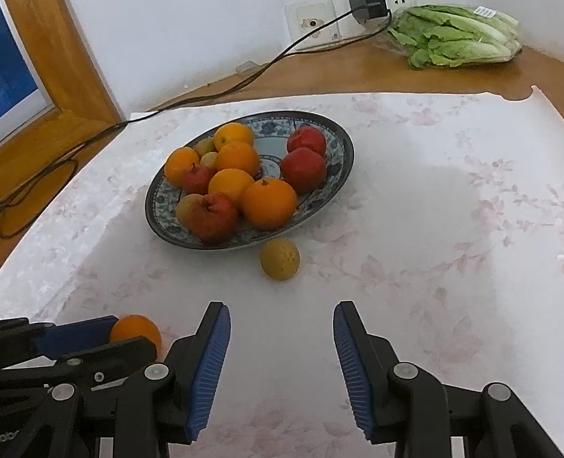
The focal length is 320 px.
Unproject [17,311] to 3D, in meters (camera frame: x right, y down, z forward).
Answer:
(-0.261, 0.082, 0.230)

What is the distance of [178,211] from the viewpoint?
22.2cm

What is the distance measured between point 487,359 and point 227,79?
537mm

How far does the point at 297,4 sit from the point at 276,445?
58.8cm

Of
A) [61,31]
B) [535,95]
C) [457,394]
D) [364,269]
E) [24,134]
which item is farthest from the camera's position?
[24,134]

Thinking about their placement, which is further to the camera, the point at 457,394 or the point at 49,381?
the point at 49,381

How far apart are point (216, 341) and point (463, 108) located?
1.042 ft

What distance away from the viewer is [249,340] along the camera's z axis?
0.172m

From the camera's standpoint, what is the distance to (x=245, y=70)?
1.632 feet

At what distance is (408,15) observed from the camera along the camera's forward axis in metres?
0.385

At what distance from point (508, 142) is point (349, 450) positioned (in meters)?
0.264

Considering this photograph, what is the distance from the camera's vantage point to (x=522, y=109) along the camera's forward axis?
253 millimetres

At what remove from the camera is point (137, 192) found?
1.011 feet

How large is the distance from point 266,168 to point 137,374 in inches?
8.61

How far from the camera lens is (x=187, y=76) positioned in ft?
1.633

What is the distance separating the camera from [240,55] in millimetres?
499

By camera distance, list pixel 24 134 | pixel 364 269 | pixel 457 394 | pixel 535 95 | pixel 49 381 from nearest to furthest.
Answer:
pixel 457 394
pixel 49 381
pixel 364 269
pixel 535 95
pixel 24 134

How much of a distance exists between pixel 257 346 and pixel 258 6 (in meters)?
0.520

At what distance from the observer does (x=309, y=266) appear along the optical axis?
197 mm

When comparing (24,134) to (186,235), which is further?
(24,134)

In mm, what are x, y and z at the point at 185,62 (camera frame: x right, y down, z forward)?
(-165, -283, 479)

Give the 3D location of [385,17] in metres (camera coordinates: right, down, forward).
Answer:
(0.186, -0.383, 0.471)

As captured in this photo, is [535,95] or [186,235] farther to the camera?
[535,95]
